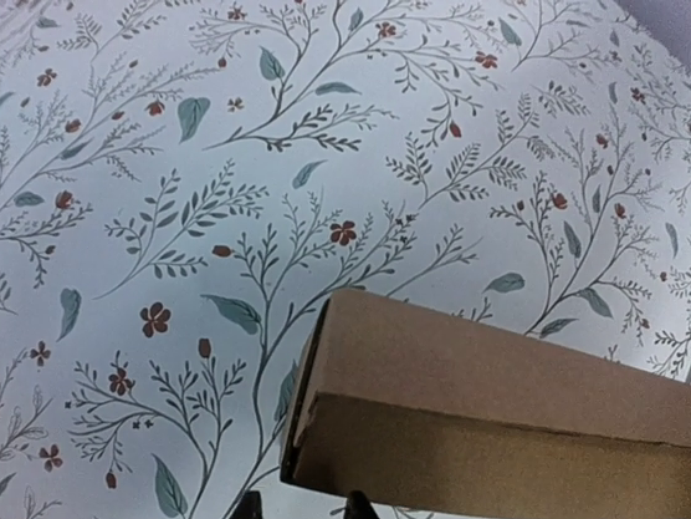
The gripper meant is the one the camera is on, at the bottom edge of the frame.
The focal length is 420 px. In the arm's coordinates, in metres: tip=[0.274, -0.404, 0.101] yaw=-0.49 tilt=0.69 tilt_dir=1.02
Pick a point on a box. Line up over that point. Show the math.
Box: pixel (424, 410)
Going straight down, the gripper lands at: (293, 458)
Offset right in the picture ≈ 0.019 m
Offset up in the picture ≈ 0.025 m
Picture right, in the arm's axes = (cos(yaw), sin(yaw)) = (cos(-0.49), sin(-0.49)) = (0.882, -0.471)
Picture up, in the arm's axes = (-sin(yaw), cos(yaw)) = (0.471, 0.882)
Move = offset right × picture right + offset up × picture up = 0.019 × (0.882, -0.471) + 0.025 × (0.471, 0.882) = (0.029, 0.013) m
Goal = tip + move = (0.274, -0.404) + (0.029, 0.013) = (0.303, -0.391) m
Length of the move = √(0.029² + 0.013²) = 0.032 m
Already lined up (within 0.02 m)? 0.032 ≥ 0.02, so no
